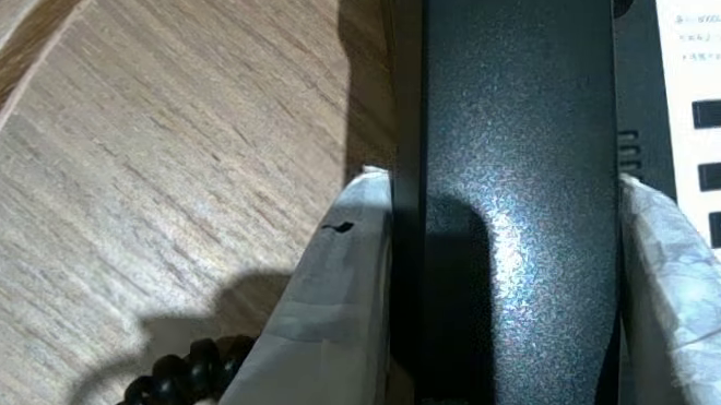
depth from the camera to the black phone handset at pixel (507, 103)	9.8 centimetres
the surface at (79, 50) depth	22.0 centimetres
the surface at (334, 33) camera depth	23.1 centimetres
